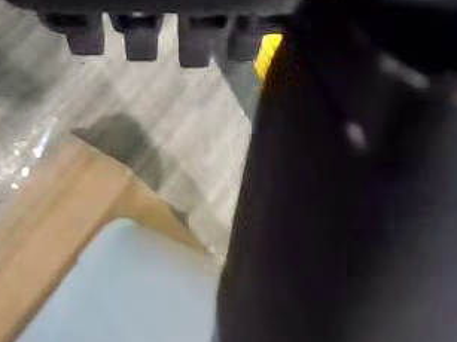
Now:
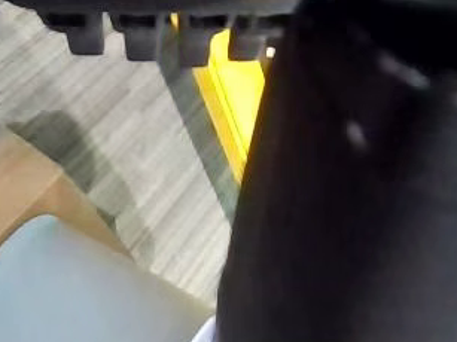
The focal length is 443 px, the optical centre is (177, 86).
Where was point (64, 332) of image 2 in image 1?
[157, 339]
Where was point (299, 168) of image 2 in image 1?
on the gripper
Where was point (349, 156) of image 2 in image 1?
on the gripper
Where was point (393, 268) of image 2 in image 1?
on the gripper
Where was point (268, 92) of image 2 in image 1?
on the gripper
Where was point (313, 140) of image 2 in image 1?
on the gripper
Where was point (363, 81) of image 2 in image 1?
on the gripper
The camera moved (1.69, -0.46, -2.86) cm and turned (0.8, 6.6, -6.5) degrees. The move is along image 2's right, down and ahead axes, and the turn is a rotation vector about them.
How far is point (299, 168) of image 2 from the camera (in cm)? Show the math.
Match in image 1: it moves with the camera, so can't triangulate
Depth by eye ≈ 5.4 cm
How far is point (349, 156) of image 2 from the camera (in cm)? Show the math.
Match in image 1: it moves with the camera, so can't triangulate
Depth by eye ≈ 4.8 cm
